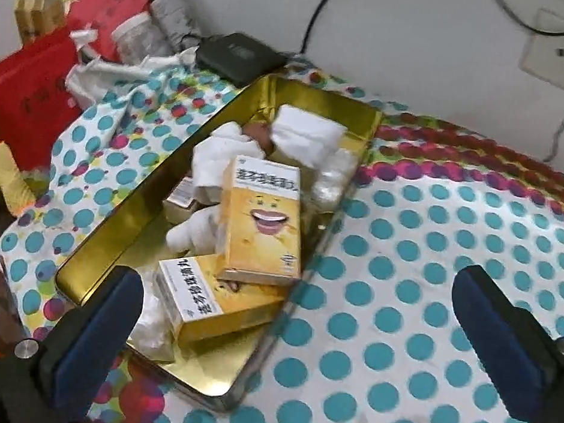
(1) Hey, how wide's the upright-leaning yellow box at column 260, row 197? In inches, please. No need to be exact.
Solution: 2 inches
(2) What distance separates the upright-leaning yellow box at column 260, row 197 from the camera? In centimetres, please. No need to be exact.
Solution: 25 centimetres
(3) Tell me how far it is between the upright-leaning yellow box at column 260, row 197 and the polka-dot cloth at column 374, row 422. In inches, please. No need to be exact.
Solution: 7 inches
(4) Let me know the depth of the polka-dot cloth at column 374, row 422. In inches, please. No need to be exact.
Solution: 8 inches
